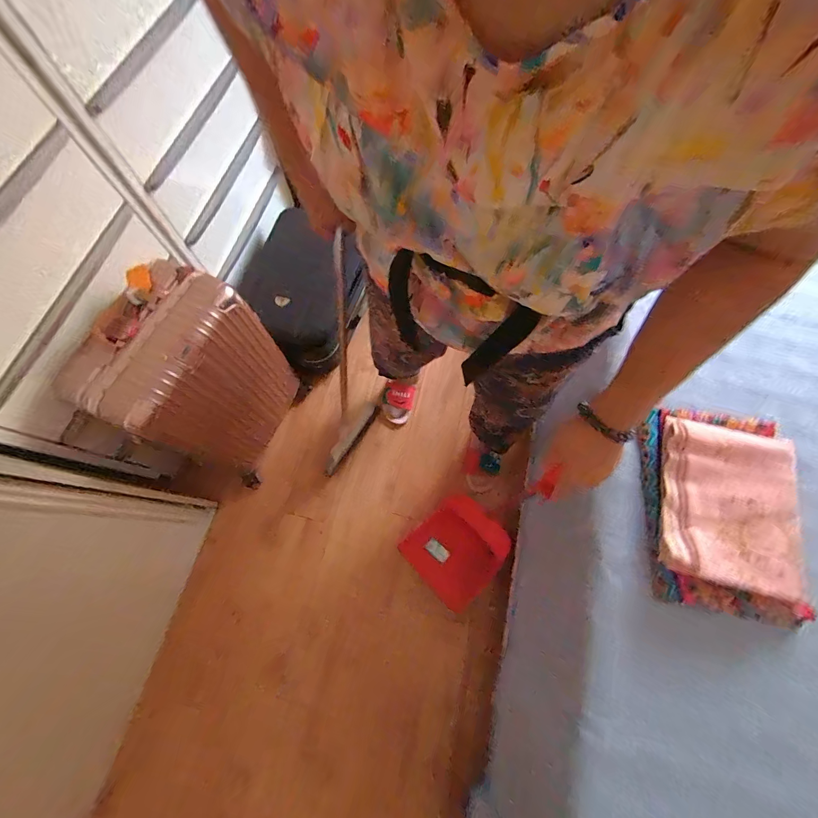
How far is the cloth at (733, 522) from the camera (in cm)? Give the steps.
Edges: (667, 416), (803, 602)
Actual span ≈ 43.9 cm
Span in pixels = √((803 − 667)² + (602 − 416)²) = 230 px
Focal length ≈ 360 px
Depth = focal length × actual span ÷ span in pixels = 360 × 43.9 ÷ 230 = 68.7 cm
